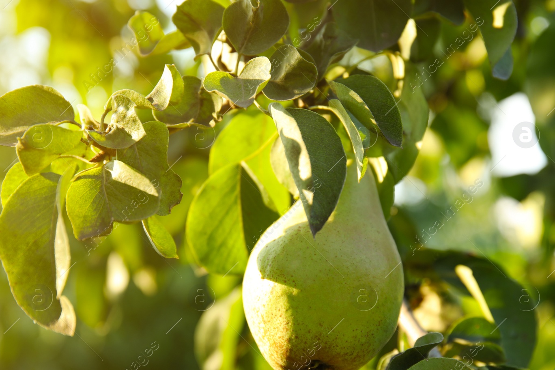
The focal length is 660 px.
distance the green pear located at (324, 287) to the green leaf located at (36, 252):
123 mm
